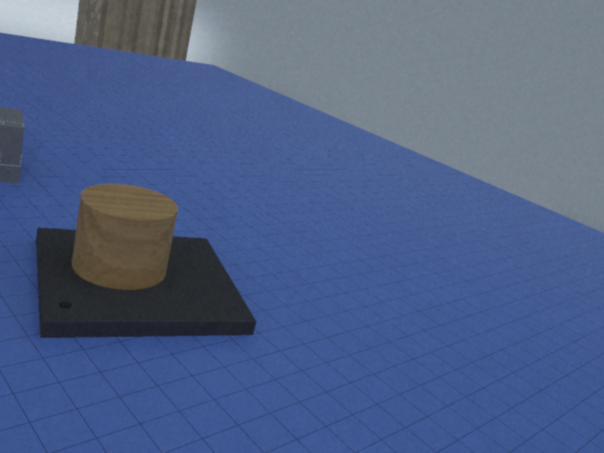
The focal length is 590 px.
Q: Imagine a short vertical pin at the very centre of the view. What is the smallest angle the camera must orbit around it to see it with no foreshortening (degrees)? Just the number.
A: 20
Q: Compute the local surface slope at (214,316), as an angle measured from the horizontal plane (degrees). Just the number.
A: 2
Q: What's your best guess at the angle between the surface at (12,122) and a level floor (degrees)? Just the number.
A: 1
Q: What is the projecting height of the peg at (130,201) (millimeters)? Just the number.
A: 43
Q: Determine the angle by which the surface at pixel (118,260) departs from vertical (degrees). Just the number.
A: 0
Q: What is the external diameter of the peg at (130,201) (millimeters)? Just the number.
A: 54
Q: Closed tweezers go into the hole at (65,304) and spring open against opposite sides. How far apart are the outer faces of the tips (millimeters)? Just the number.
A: 7
